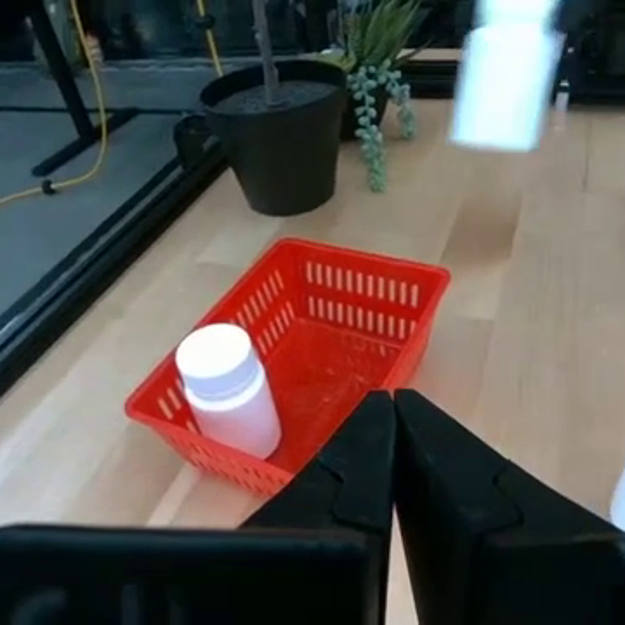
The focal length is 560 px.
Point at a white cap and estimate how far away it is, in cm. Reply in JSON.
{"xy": [219, 365], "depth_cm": 25.5}
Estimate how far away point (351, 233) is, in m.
0.453
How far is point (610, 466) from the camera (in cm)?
27.4
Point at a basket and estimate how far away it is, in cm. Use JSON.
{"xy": [330, 304], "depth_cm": 36.0}
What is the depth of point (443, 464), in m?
0.073
